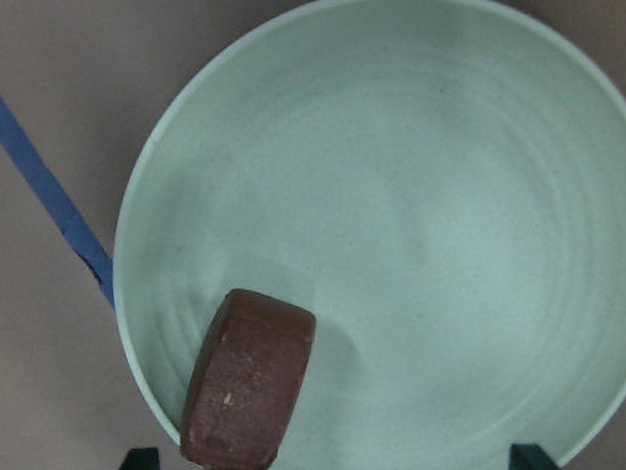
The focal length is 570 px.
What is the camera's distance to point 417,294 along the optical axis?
0.744 feet

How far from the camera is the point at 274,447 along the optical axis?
188mm

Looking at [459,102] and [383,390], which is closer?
[459,102]

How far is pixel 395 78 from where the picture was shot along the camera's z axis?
0.685 ft

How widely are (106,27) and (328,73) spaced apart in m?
0.08

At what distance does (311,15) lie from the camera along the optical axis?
0.597 ft

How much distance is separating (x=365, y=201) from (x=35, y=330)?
0.455ft

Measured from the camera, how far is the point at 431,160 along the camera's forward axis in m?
0.22

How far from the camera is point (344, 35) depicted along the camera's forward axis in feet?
0.64

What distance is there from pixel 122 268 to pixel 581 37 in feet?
0.61

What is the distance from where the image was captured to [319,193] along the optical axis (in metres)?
0.21

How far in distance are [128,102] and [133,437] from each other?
0.14 meters

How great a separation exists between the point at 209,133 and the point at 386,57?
0.224 feet

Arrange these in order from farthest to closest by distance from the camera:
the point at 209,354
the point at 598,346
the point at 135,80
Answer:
1. the point at 598,346
2. the point at 135,80
3. the point at 209,354

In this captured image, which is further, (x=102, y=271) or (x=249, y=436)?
(x=102, y=271)

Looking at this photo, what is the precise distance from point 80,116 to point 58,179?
0.081ft

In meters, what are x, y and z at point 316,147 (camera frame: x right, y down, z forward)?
(0.001, -0.033, 0.212)

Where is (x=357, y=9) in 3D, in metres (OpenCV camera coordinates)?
(0.014, -0.072, 0.185)

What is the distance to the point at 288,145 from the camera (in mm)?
211

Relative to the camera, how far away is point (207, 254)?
0.21m

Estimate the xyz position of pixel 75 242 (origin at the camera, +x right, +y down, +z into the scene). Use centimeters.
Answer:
(-9.1, 0.3, 21.4)

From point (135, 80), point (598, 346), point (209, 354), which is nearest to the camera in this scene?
point (209, 354)

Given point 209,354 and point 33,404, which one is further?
point 33,404
